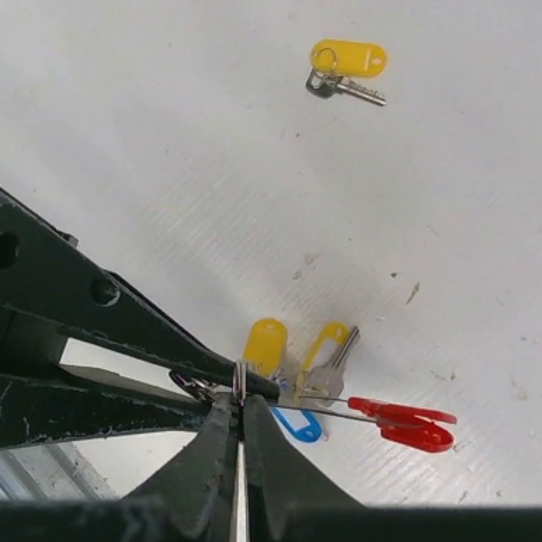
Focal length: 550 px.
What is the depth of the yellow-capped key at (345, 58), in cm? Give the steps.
Physical size ~ 4.9 cm
Endpoints: (310, 55), (386, 62)
Size in the image = sqrt((386 - 310)**2 + (62 - 55)**2) = 76 px
Distance from the camera = focal length * physical size / size in the image = 550 * 4.9 / 76 = 35.5 cm
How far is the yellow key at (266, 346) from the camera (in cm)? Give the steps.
Physical size ~ 2.5 cm
Endpoints: (247, 339), (284, 353)
Size in the image = sqrt((284 - 247)**2 + (353 - 339)**2) = 40 px
Distance from the camera = focal length * physical size / size in the image = 550 * 2.5 / 40 = 34.4 cm
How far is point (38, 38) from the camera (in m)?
0.39
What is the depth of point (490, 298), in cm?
33.3
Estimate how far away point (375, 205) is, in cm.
34.7
